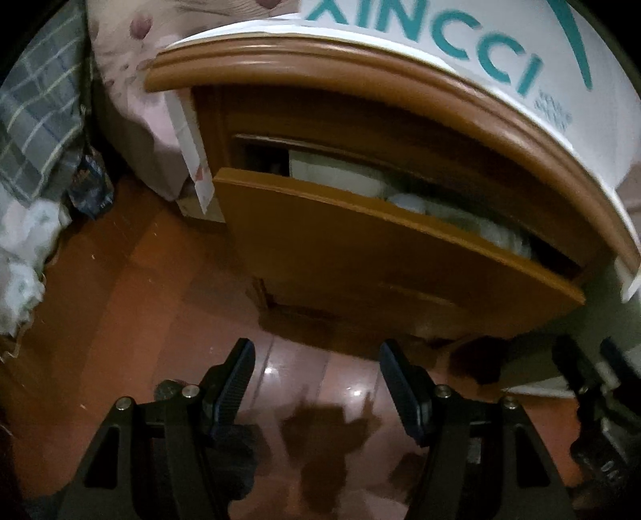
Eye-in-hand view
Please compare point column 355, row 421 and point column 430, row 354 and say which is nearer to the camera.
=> point column 355, row 421
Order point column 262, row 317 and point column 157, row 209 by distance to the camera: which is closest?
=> point column 262, row 317
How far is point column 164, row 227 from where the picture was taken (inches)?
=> 24.7 inches
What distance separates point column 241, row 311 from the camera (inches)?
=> 21.4 inches
